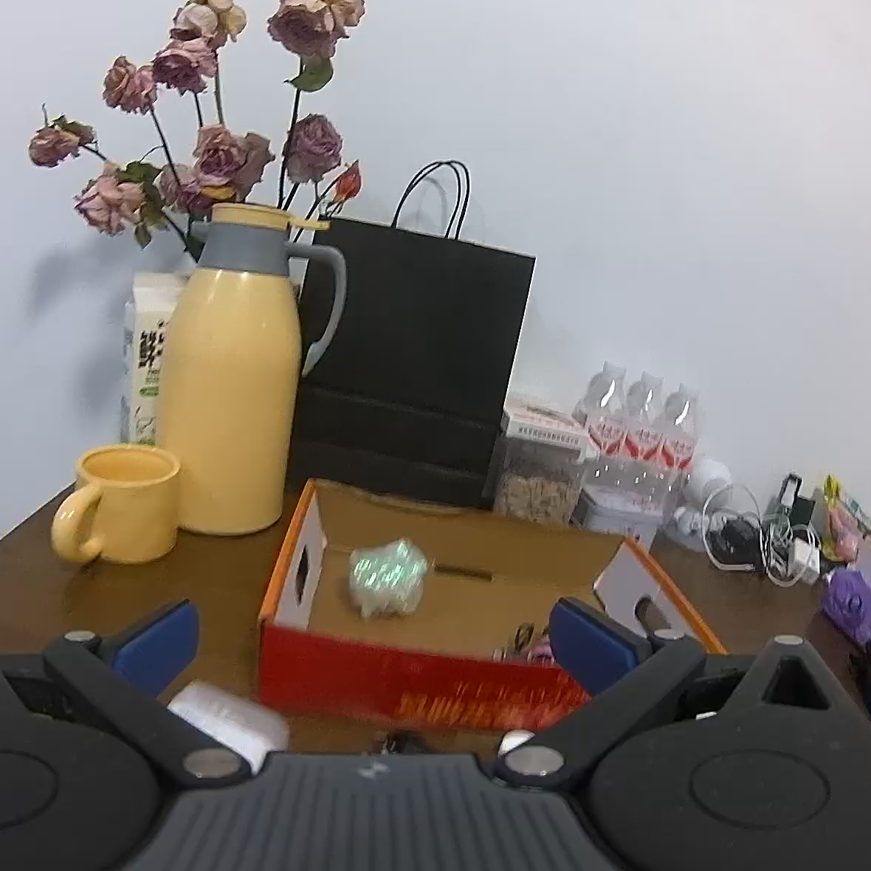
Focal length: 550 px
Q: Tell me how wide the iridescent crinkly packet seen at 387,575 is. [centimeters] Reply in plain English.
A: I'd say 6.1 centimeters.
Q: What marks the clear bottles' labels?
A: The clear bottles have white labels with red markings.
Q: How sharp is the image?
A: Slightly soft and grainy
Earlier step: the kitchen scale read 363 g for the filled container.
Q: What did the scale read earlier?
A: The scale read 363 g.
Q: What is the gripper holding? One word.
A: Nothing
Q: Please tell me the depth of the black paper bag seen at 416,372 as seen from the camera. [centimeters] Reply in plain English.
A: About 62.2 centimeters.
